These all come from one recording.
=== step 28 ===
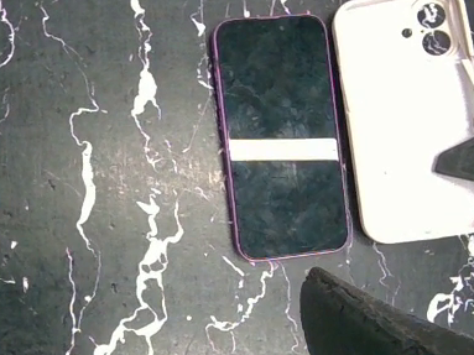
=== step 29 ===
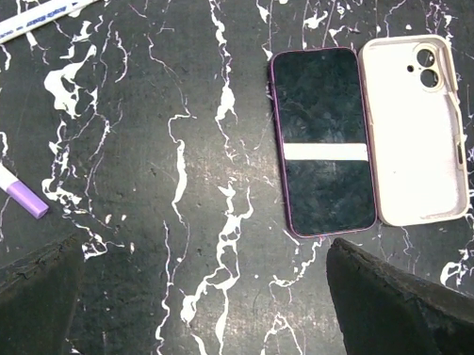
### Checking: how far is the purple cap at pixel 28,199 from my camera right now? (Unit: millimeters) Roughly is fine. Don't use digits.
Two hundred eighty-six millimetres.

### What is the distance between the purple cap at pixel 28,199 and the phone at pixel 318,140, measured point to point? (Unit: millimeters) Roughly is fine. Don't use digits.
Two hundred twenty-five millimetres.

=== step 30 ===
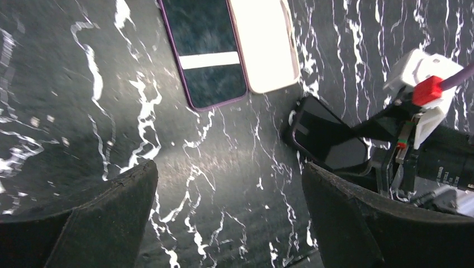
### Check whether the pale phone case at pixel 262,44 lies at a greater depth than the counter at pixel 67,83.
Yep.

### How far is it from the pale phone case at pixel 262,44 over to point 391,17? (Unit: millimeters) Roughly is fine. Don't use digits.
Two hundred fifty-six millimetres.

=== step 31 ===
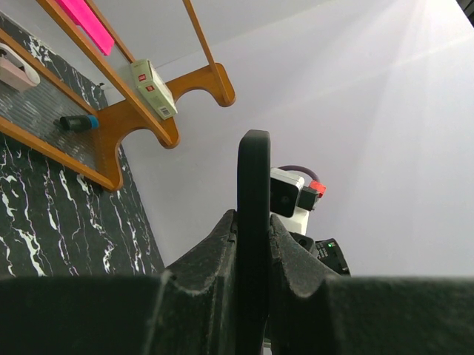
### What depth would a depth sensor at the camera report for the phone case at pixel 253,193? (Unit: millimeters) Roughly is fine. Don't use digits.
One hundred seventeen millimetres.

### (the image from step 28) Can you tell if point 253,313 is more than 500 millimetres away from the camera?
Nope.

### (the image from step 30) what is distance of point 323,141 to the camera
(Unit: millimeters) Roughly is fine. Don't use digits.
Three hundred forty-two millimetres.

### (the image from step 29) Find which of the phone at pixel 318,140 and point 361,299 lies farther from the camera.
The phone at pixel 318,140.

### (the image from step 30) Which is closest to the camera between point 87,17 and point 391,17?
Point 87,17.

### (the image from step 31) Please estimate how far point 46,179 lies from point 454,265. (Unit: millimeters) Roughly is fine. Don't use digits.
Eight hundred sixty millimetres.

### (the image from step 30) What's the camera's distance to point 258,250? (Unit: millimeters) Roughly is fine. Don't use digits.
Three hundred twenty-two millimetres.

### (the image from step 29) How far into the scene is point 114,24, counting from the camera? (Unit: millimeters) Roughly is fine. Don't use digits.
Three hundred fifteen millimetres.

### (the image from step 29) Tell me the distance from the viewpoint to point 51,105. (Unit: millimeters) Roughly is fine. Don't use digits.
Three hundred three millimetres.

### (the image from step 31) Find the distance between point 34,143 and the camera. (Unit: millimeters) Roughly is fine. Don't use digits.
Four hundred forty-nine millimetres.

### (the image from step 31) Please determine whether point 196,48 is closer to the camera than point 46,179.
Nope.

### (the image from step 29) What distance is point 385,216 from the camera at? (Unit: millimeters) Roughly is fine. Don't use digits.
Three hundred thirty millimetres.

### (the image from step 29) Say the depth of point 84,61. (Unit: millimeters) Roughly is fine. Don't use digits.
Three hundred nine millimetres.

